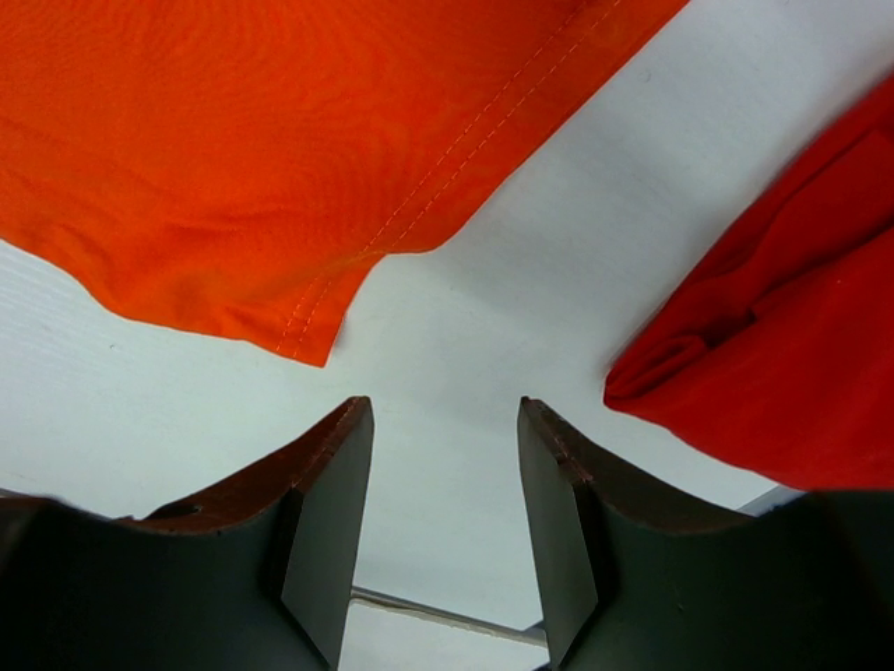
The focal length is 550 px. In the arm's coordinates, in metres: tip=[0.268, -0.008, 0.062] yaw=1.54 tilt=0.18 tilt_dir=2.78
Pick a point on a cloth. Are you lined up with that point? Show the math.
Cloth: at (764, 362)
Where the gripper would land: (433, 283)
Gap right in the picture: about 0.114 m
Gap up in the picture: about -0.021 m
Picture right, in the arm's axes = (cos(yaw), sin(yaw)) = (cos(1.54), sin(1.54)) = (0.031, 1.000)
Picture up, in the arm's axes = (-sin(yaw), cos(yaw)) = (-1.000, 0.031)
Move = gap right * picture right + gap up * picture up = 0.114 * (0.031, 1.000) + (-0.021) * (-1.000, 0.031) = (0.025, 0.113) m
Target = tip + move = (0.268, -0.008) + (0.025, 0.113) = (0.293, 0.105) m
Distance to move = sqrt(0.025^2 + 0.113^2) = 0.116 m
Lined up (within 0.02 m)? 0.116 >= 0.02, so no
